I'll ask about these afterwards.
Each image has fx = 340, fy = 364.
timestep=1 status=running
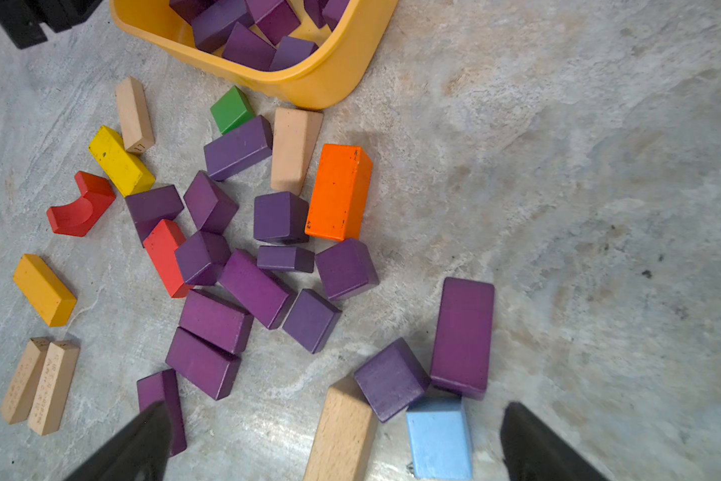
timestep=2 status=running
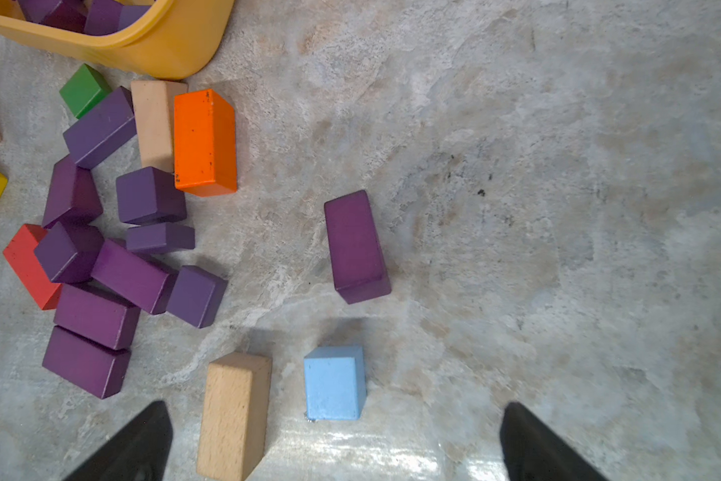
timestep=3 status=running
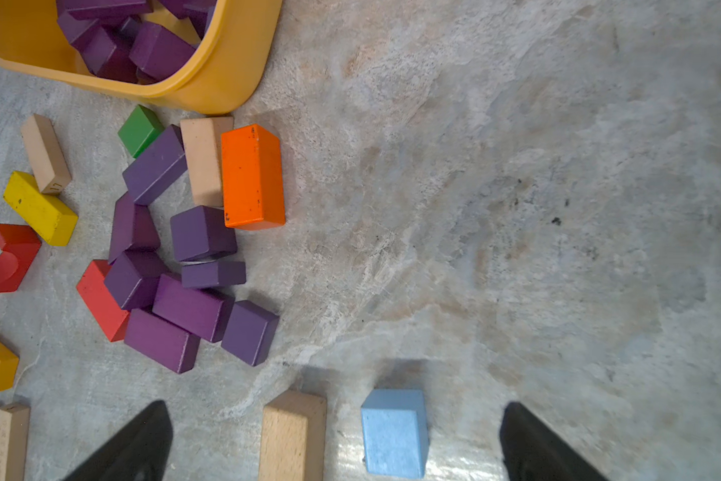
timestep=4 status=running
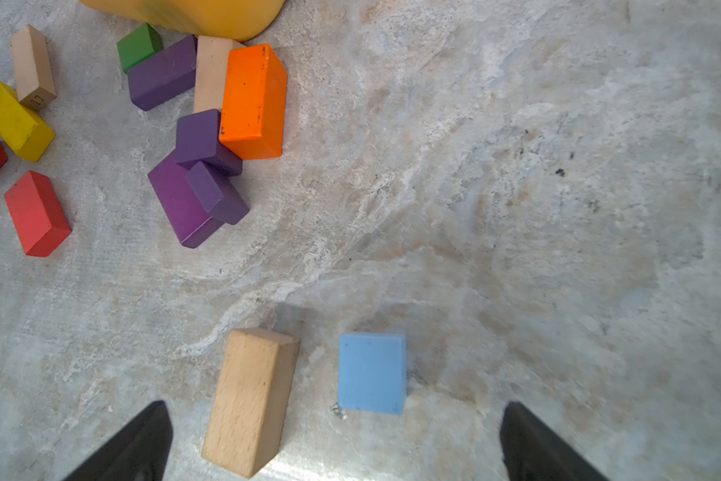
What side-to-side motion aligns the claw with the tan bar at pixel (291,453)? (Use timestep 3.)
3.2 cm to the left, roughly.
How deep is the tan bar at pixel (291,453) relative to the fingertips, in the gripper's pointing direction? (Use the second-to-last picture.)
6.2 cm or so.
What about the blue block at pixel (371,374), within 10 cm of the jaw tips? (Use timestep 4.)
yes
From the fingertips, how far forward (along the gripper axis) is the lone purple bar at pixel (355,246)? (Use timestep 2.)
Approximately 12.4 cm.
